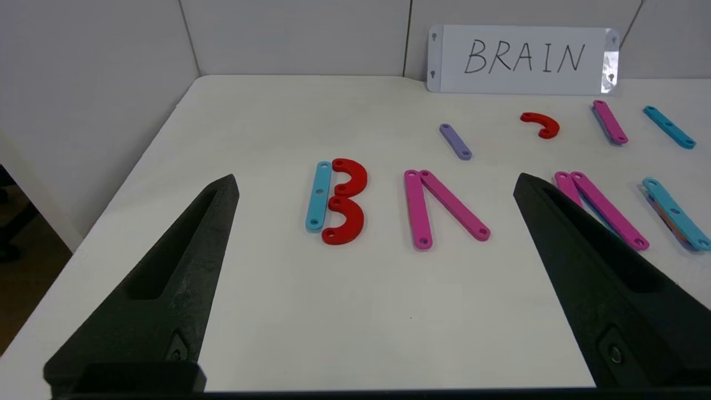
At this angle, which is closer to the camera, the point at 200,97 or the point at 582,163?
the point at 582,163

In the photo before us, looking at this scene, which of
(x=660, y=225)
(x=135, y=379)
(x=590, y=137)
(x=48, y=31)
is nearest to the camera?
(x=135, y=379)

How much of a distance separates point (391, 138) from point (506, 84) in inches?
10.36

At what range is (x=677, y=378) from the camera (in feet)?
0.203

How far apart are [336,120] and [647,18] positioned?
0.562 metres

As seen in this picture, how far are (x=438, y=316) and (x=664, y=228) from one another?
0.291 m

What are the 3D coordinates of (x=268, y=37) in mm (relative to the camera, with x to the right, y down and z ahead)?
(-151, -289, 645)

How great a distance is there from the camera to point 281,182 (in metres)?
0.461

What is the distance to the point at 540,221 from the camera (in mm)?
104

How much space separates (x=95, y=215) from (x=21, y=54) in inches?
7.51

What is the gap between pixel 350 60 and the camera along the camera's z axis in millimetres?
669

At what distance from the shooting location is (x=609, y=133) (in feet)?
1.720

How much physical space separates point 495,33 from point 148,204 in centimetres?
60.3

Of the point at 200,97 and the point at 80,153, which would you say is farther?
the point at 200,97

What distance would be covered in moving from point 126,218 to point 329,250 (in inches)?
9.69

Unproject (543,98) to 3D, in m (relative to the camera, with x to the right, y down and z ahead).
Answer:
(0.329, -0.170, 0.611)

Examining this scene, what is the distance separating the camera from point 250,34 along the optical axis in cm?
64.3

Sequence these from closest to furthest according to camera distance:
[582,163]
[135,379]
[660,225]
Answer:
[135,379] → [660,225] → [582,163]

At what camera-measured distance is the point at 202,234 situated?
0.090 m

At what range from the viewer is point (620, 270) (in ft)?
0.268

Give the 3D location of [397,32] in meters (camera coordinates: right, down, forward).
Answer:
(0.081, -0.292, 0.633)

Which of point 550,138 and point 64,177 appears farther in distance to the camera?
point 550,138

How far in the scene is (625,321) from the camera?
73mm
